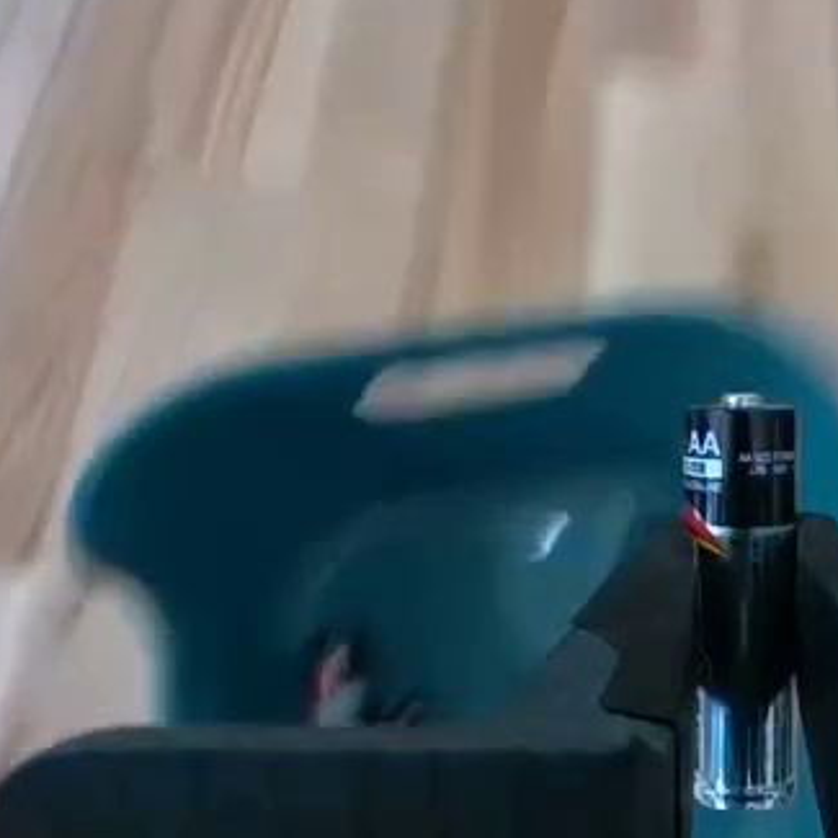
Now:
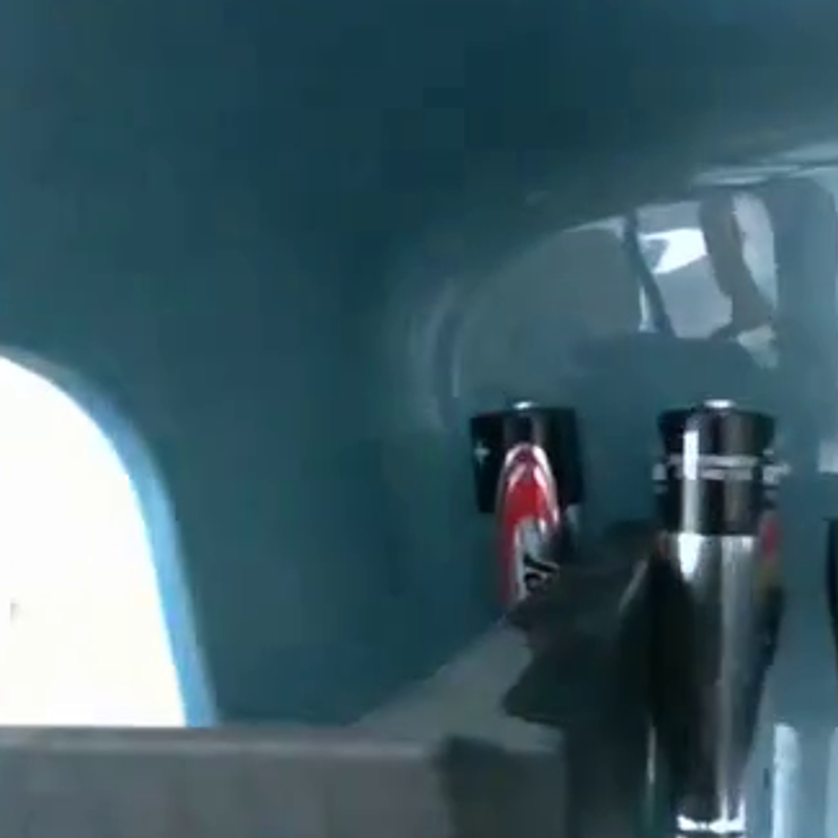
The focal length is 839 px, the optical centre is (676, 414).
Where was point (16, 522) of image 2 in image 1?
[55, 691]
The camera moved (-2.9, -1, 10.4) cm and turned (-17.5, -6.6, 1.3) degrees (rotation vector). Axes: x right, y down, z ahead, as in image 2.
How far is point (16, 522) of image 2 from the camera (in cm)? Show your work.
Match in image 1: (55, 691)
Lens distortion: too large to triangulate
Depth by eye ~ 11.1 cm
